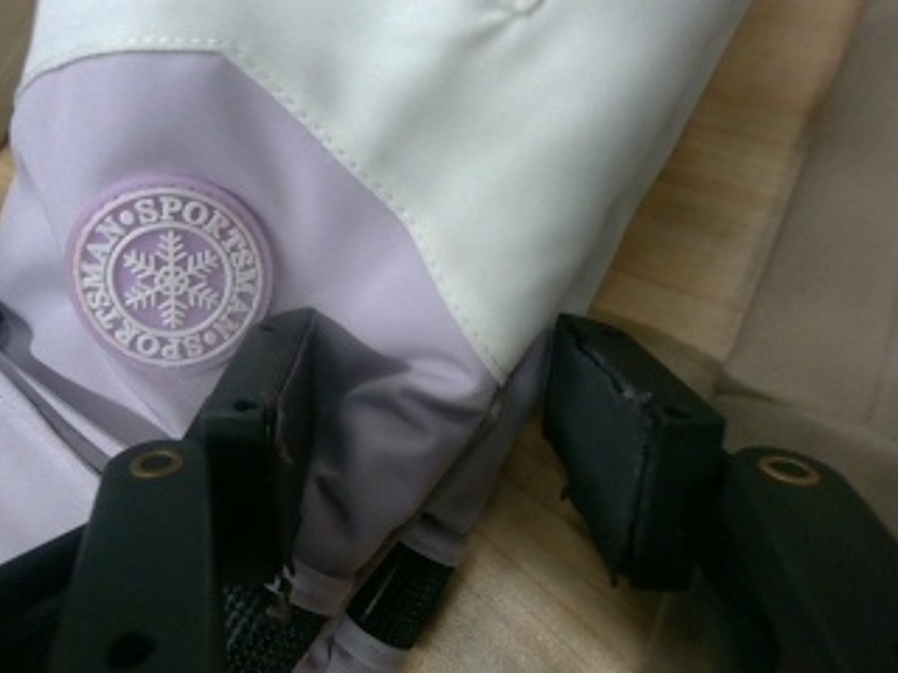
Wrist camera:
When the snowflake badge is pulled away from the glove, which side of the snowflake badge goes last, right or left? right
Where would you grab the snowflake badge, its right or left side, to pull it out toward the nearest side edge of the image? left
